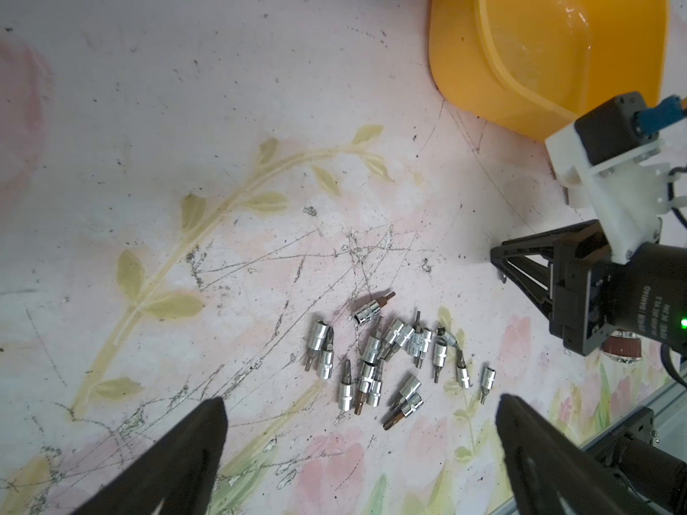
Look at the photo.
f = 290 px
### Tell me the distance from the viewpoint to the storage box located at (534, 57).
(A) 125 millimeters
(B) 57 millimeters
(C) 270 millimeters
C

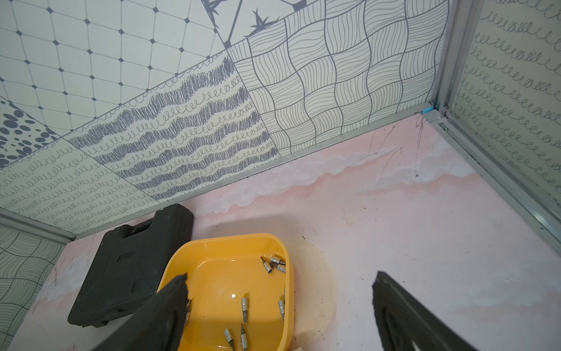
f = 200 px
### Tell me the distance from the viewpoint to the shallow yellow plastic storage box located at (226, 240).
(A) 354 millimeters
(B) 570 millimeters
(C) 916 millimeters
A

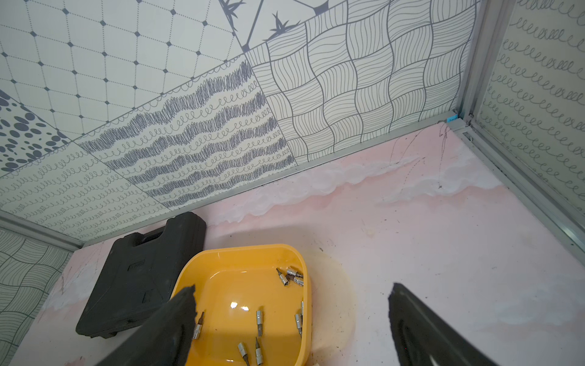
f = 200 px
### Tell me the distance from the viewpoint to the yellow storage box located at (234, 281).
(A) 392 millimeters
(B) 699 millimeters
A

